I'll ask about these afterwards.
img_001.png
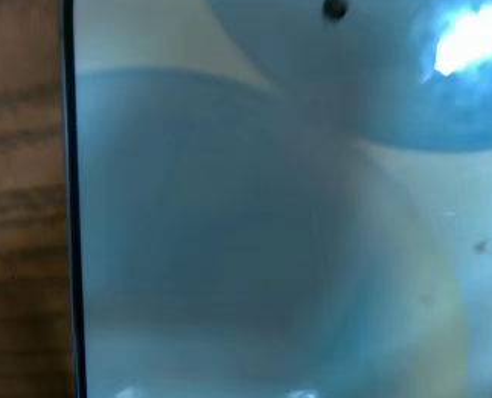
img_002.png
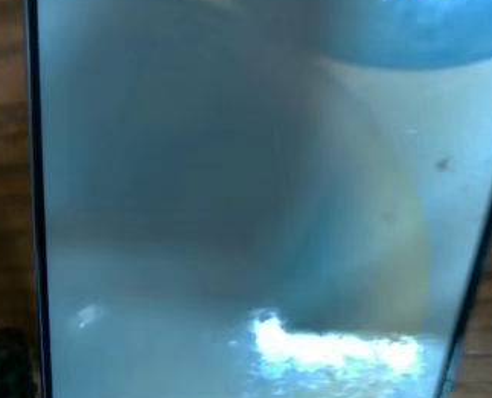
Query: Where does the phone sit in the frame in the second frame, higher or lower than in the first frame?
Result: Higher.
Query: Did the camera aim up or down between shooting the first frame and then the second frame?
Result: Down.
